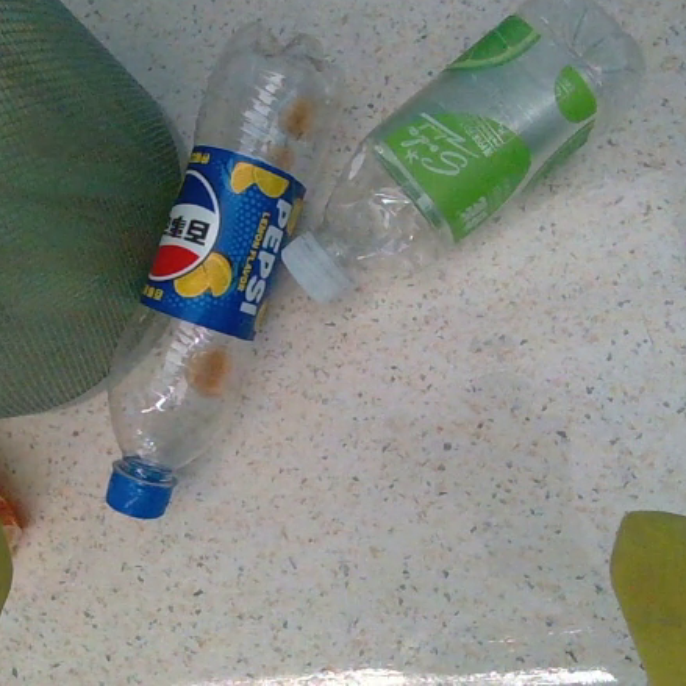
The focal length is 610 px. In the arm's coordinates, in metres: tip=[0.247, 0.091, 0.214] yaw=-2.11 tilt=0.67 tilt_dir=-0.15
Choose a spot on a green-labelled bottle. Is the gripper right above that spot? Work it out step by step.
Green-labelled bottle: at (477, 141)
Where the gripper would land: (433, 452)
Gap right in the picture ≈ 0.028 m
Gap up in the picture ≈ 0.123 m
Picture right, in the arm's axes = (cos(yaw), sin(yaw)) = (cos(-2.11), sin(-2.11)) = (-0.513, -0.858)
Picture up, in the arm's axes = (-sin(yaw), cos(yaw)) = (0.858, -0.513)
Move = gap right * picture right + gap up * picture up = 0.028 * (-0.513, -0.858) + 0.123 * (0.858, -0.513) = (0.091, -0.087) m
New position = tip + move = (0.247, 0.091) + (0.091, -0.087) = (0.338, 0.004) m
Distance to move = sqrt(0.091^2 + (-0.087)^2) = 0.126 m
Lined up (within 0.02 m)? 0.126 >= 0.02, so no
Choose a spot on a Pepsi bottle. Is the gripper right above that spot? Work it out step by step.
Pepsi bottle: at (211, 288)
Where the gripper would land: (433, 452)
Gap right in the picture ≈ -0.085 m
Gap up in the picture ≈ 0.072 m
Picture right, in the arm's axes = (cos(yaw), sin(yaw)) = (cos(-2.11), sin(-2.11)) = (-0.513, -0.858)
Picture up, in the arm's axes = (-sin(yaw), cos(yaw)) = (0.858, -0.513)
Move = gap right * picture right + gap up * picture up = -0.085 * (-0.513, -0.858) + 0.072 * (0.858, -0.513) = (0.105, 0.036) m
New position = tip + move = (0.247, 0.091) + (0.105, 0.036) = (0.352, 0.127) m
Distance to move = sqrt(0.105^2 + 0.036^2) = 0.111 m
Lined up (within 0.02 m)? 0.111 >= 0.02, so no
